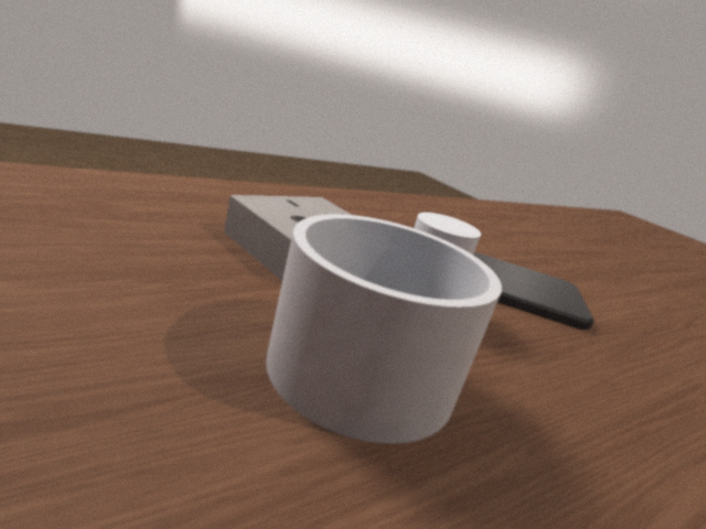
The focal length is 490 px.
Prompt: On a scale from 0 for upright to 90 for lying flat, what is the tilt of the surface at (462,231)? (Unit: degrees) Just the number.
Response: 89

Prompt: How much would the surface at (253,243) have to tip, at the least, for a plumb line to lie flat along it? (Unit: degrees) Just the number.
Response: 0

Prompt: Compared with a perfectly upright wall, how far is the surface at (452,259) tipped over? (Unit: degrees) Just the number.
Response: 0

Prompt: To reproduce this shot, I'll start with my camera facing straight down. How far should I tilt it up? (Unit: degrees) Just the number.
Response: 69

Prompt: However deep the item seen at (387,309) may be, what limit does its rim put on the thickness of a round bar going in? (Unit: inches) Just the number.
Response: 3.0

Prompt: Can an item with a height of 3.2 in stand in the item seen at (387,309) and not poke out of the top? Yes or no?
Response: No.

